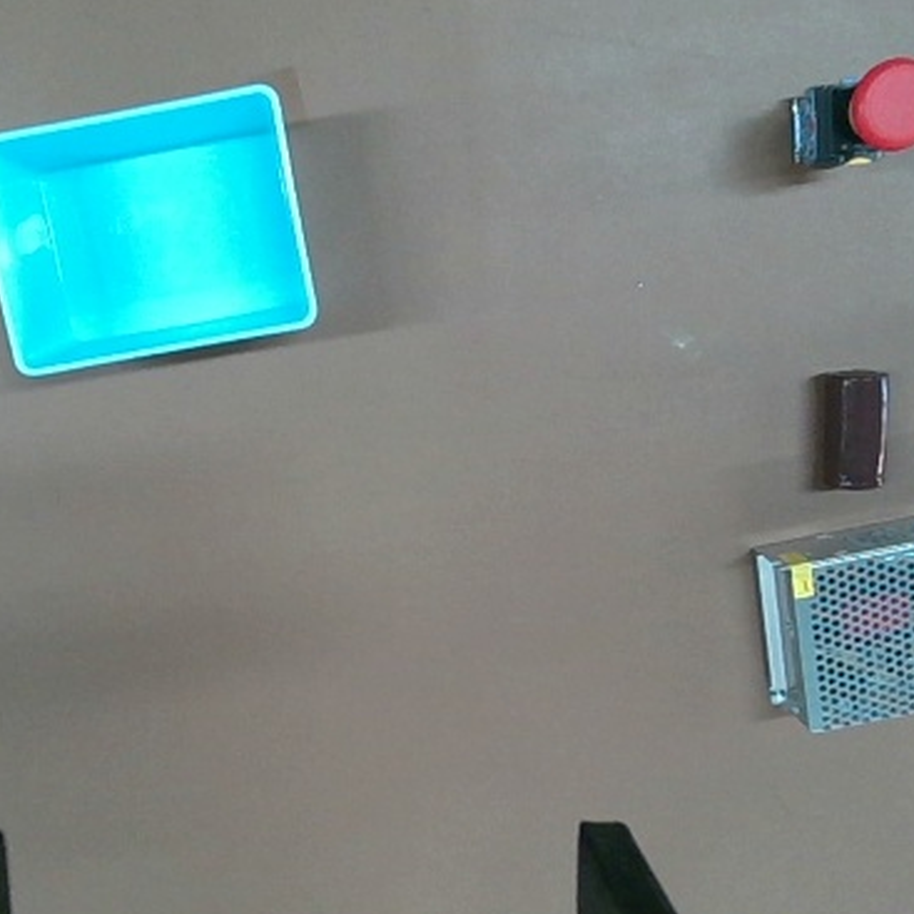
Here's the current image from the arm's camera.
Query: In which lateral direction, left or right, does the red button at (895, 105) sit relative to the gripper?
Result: right
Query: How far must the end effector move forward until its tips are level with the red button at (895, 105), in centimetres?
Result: 27.8 centimetres
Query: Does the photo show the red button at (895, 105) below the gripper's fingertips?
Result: no
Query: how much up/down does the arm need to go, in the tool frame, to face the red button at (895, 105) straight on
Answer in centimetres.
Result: up by 20.6 centimetres
